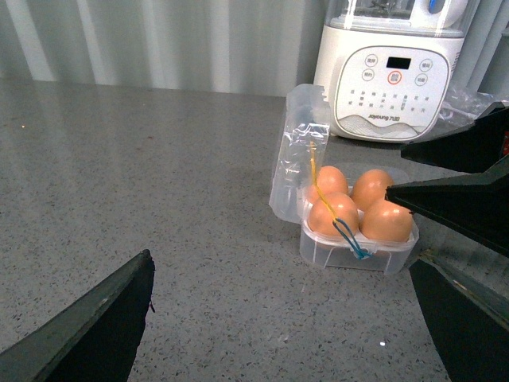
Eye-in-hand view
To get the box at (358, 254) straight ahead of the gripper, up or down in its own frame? down
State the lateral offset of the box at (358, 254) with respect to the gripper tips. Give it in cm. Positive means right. 7.8
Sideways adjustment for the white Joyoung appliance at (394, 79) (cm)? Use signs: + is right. 19.6
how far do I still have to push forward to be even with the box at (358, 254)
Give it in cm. 12.7
